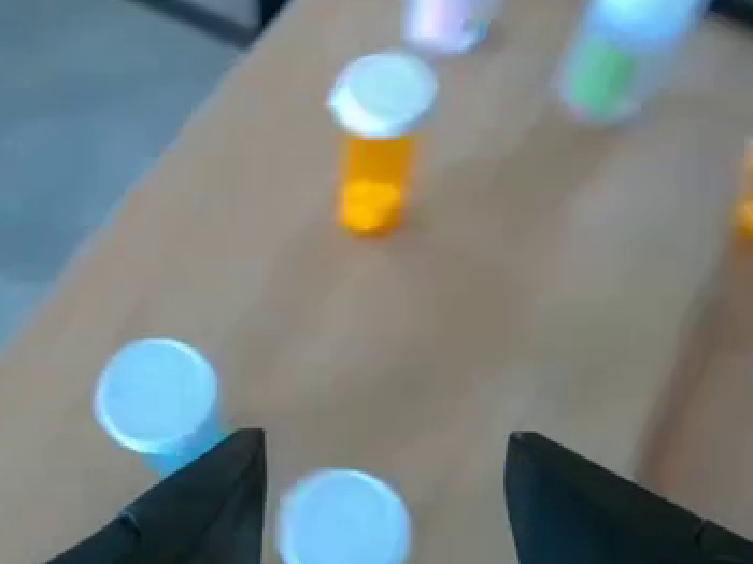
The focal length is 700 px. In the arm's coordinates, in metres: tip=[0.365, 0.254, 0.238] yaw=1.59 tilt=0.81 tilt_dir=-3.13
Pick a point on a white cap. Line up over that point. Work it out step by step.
White cap: at (343, 513)
Spot straight below the gripper: (382, 525)
Gap right in the image ≈ -0.008 m
Gap up in the image ≈ 0.003 m
Image right, in the arm's axes = (cos(yaw), sin(yaw)) = (cos(1.59), sin(1.59)) = (-0.019, 1.000)
Image up, in the arm's axes = (-sin(yaw), cos(yaw)) = (-1.000, -0.019)
Move = gap right × image right + gap up × image up = -0.008 × (-0.019, 1.000) + 0.003 × (-1.000, -0.019) = (-0.003, -0.008) m
New position = tip + move = (0.365, 0.254) + (-0.003, -0.008) = (0.362, 0.246) m
Length of the move = √((-0.003)² + (-0.008)²) = 0.009 m
Already lined up (within 0.02 m)? 0.009 < 0.02, so yes
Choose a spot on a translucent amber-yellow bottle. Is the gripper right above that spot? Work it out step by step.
Translucent amber-yellow bottle: at (381, 100)
Spot straight below the gripper: (382, 525)
Gap right in the image ≈ 0.003 m
Gap up in the image ≈ 0.120 m
Image right, in the arm's axes = (cos(yaw), sin(yaw)) = (cos(1.59), sin(1.59)) = (-0.019, 1.000)
Image up, in the arm's axes = (-sin(yaw), cos(yaw)) = (-1.000, -0.019)
Move = gap right × image right + gap up × image up = 0.003 × (-0.019, 1.000) + 0.120 × (-1.000, -0.019) = (-0.120, 0.001) m
New position = tip + move = (0.365, 0.254) + (-0.120, 0.001) = (0.245, 0.255) m
Length of the move = √((-0.120)² + 0.001²) = 0.120 m
Lined up (within 0.02 m)? 0.120 ≥ 0.02, so no
